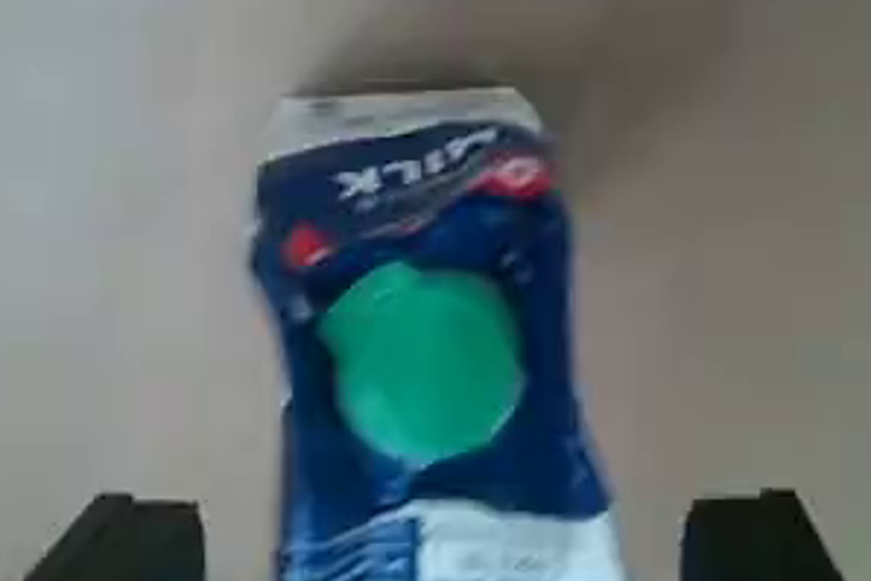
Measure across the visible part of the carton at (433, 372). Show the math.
Actual size ≈ 5.0 cm
Edges: (288, 380), (574, 365)
Size in pixels = √((574 − 288)² + (380 − 365)²) = 286 px
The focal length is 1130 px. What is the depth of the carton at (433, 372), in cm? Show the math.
Depth = focal length × actual size / size in pixels = 1130 × 5.0 / 286 = 19.8 cm
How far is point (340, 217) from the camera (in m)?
0.212
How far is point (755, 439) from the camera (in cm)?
42.4
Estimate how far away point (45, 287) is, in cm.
37.7
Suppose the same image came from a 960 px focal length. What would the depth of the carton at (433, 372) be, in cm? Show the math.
Depth = focal length × actual size / size in pixels = 960 × 5.0 / 286 = 16.8 cm
